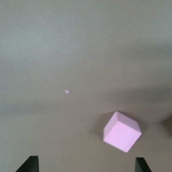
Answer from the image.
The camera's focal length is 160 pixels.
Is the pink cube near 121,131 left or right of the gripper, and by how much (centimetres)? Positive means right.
6.3

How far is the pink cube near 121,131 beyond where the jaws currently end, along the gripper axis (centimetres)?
19.5

